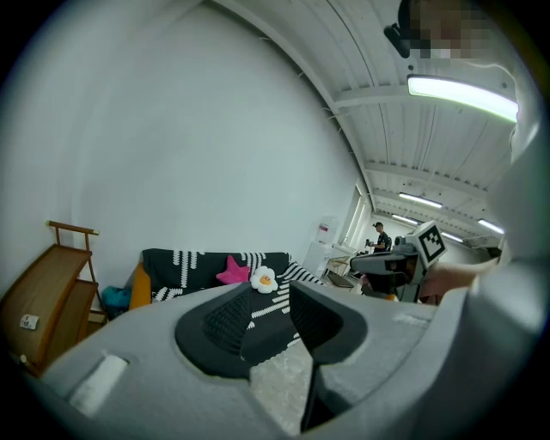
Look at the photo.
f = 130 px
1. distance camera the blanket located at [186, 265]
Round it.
0.84 m
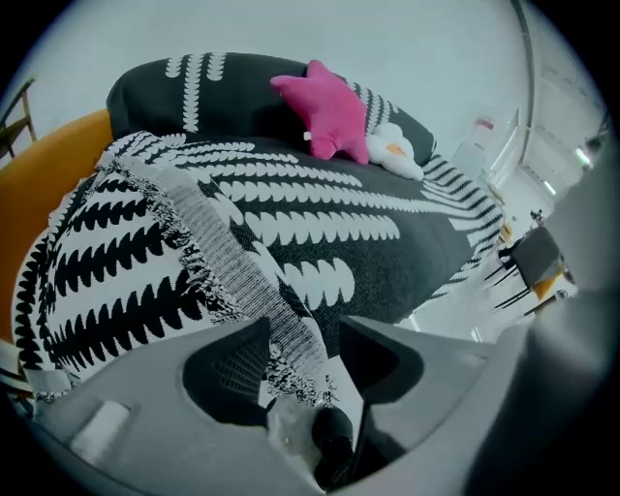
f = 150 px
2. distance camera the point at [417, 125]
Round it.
0.56 m
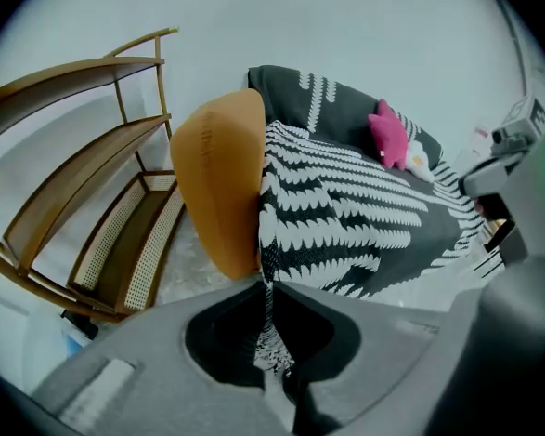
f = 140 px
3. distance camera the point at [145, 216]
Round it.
0.56 m
